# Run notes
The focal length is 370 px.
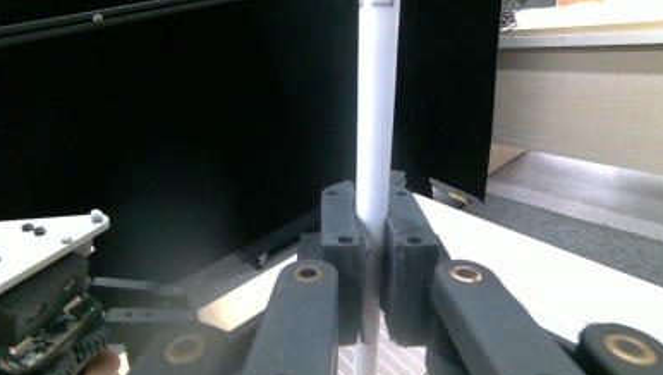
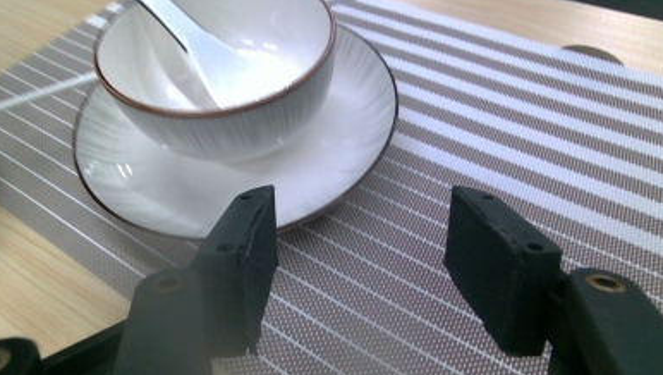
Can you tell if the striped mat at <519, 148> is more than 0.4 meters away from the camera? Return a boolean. False
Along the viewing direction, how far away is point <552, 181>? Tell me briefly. Approximately 0.21 meters.
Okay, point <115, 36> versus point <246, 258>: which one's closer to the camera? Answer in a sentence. Point <246, 258> is closest.
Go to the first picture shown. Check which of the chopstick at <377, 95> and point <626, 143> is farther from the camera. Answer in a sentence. The farther one is point <626, 143>.
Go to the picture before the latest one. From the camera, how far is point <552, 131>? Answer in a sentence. Point <552, 131> sits about 1.50 meters away.
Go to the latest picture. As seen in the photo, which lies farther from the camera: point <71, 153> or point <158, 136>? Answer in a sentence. That's point <71, 153>.
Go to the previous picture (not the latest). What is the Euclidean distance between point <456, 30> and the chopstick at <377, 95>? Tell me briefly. ~1.38 meters
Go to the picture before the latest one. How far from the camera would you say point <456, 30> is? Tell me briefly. Around 1.28 meters.
